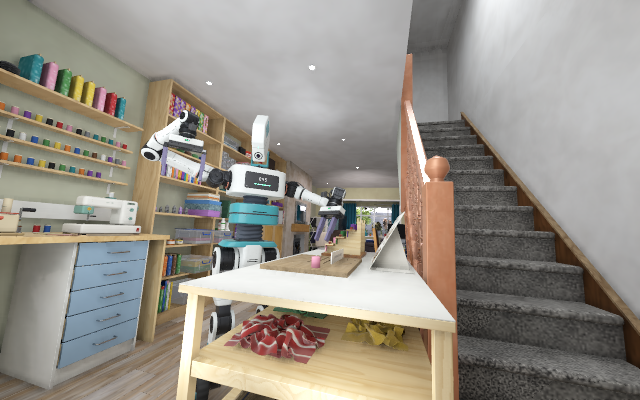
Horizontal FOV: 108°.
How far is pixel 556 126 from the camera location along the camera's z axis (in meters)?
1.658

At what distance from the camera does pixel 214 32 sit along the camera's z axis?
1749mm

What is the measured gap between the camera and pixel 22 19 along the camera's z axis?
154.0 cm

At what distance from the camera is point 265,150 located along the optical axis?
1.394 m

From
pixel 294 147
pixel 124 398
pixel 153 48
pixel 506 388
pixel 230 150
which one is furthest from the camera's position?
pixel 294 147

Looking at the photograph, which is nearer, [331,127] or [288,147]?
[331,127]

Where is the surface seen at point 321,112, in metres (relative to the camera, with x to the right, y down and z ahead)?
(0.018, -1.079, 2.868)

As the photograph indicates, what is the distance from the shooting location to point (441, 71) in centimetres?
475.5

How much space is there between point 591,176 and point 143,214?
10.934ft

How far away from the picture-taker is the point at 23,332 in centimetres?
143.1

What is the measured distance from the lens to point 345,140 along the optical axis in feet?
12.214

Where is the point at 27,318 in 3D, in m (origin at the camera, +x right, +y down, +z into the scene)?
(-1.808, 0.732, 1.438)

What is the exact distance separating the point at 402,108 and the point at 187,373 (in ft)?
8.641

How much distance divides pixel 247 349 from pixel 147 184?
83.64 inches

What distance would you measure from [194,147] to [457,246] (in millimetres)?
1861

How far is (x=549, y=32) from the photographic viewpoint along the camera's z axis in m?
1.740

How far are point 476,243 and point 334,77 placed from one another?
6.122 feet

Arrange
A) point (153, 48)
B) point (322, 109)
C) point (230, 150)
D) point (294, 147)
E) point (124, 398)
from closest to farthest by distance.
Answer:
1. point (124, 398)
2. point (153, 48)
3. point (322, 109)
4. point (230, 150)
5. point (294, 147)

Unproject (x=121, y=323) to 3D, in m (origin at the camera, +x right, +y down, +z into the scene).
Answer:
(-1.413, 0.879, 1.656)

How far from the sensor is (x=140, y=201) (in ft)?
7.152

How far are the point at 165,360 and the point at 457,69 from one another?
5408mm

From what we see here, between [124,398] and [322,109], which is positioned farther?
[322,109]

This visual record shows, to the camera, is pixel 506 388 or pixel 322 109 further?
pixel 322 109
